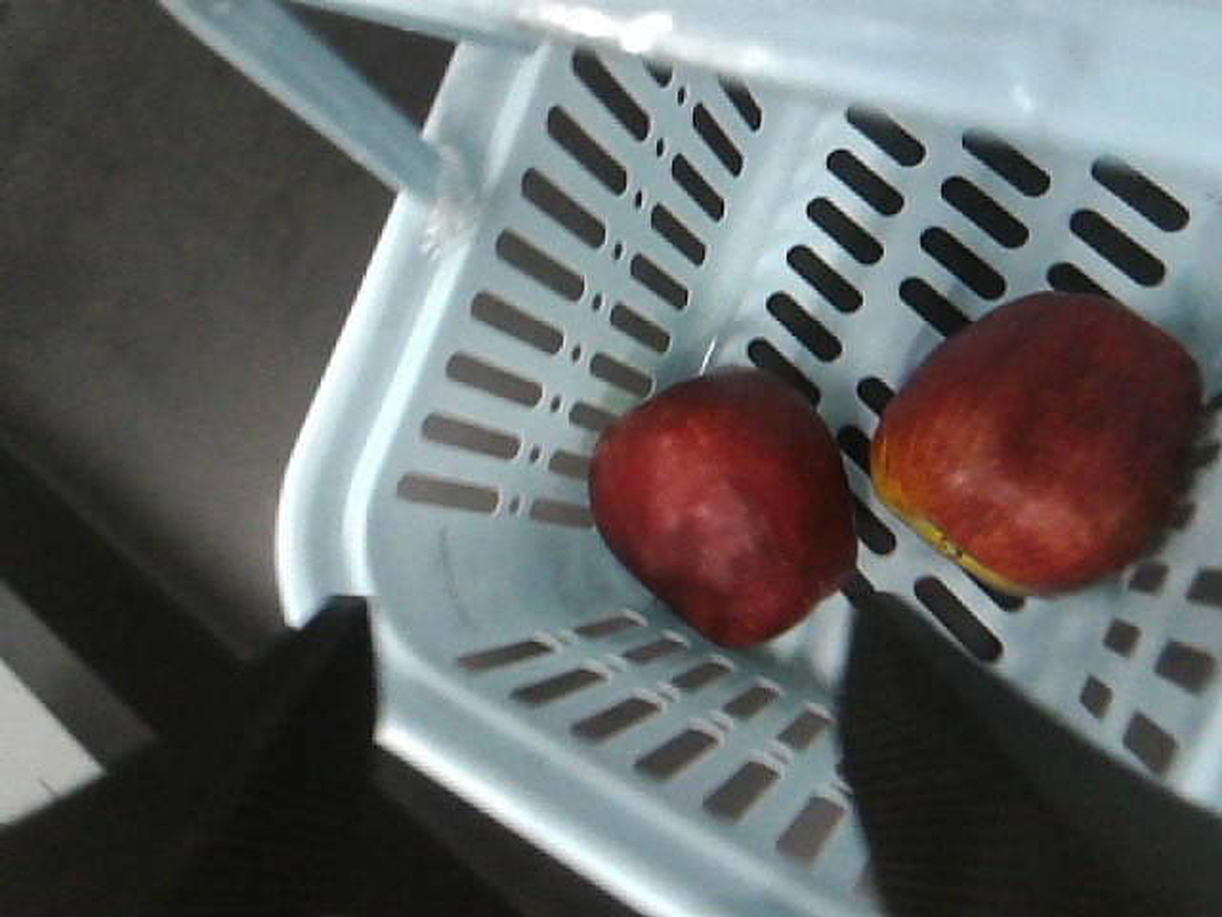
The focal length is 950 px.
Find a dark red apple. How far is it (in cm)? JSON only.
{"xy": [718, 488], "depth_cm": 25.7}
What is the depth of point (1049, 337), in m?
0.24
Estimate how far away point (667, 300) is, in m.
0.30
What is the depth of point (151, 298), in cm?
44.5
